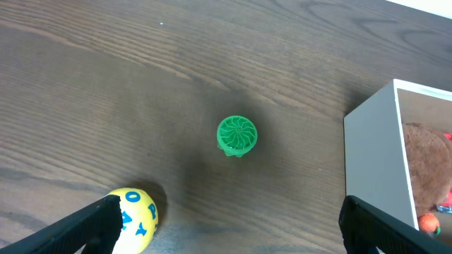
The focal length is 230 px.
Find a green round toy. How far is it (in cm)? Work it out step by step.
Pixel: (236, 131)
Edges: (217, 136), (257, 136)
Size in pixels = 257 - 217 = 40 px
Physical size ≈ 5.1 cm
Depth = focal length × physical size / size in pixels = 230 × 5.1 / 40 = 29.3 cm
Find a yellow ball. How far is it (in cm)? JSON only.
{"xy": [138, 208], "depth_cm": 21.3}
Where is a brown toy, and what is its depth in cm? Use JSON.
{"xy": [427, 144], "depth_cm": 25.1}
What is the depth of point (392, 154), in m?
0.23
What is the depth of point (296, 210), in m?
0.29
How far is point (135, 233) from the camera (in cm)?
20.3
